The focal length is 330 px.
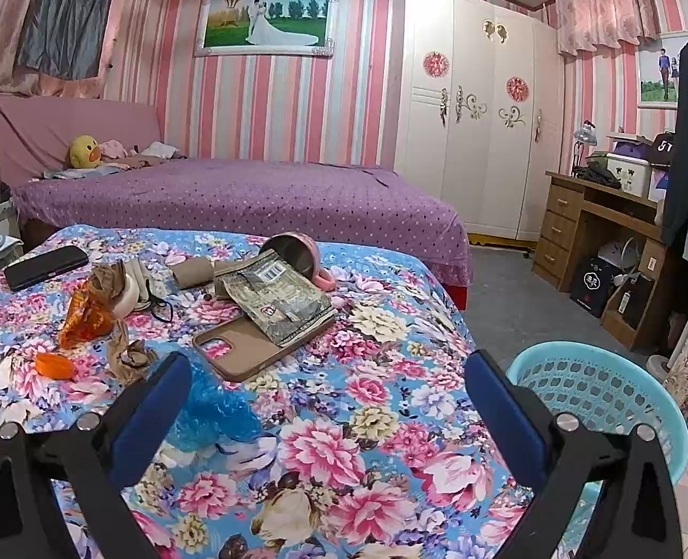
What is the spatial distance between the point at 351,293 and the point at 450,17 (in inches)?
105.34

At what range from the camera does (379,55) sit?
252.7 centimetres

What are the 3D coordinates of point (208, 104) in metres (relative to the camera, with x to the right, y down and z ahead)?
(-1.268, -1.641, 2.608)

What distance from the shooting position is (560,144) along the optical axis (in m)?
2.33

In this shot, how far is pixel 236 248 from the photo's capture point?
1.710 feet

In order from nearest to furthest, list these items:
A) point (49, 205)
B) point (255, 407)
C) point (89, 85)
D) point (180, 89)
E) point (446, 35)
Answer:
1. point (255, 407)
2. point (49, 205)
3. point (89, 85)
4. point (446, 35)
5. point (180, 89)

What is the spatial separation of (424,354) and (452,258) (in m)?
0.89

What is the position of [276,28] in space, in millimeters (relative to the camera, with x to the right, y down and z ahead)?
(-597, -2291, 2343)

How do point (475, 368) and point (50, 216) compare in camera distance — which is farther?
point (50, 216)

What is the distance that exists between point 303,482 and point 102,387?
18.9 cm

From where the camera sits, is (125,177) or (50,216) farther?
(125,177)

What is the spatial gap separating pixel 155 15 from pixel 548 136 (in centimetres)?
390.1

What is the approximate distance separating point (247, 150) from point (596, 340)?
10.084ft

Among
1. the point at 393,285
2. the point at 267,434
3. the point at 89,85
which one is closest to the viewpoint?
the point at 267,434

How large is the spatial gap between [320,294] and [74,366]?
0.927ft

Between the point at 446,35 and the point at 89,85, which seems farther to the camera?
the point at 446,35

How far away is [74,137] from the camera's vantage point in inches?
57.02

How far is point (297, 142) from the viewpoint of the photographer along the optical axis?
282.9cm

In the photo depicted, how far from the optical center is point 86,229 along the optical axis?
548mm

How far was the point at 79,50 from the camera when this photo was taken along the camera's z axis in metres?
1.16

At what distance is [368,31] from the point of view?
2422 mm

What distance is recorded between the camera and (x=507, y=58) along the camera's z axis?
2.04 metres

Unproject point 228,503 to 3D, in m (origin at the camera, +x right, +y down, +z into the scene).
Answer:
(-0.069, 0.141, 0.162)
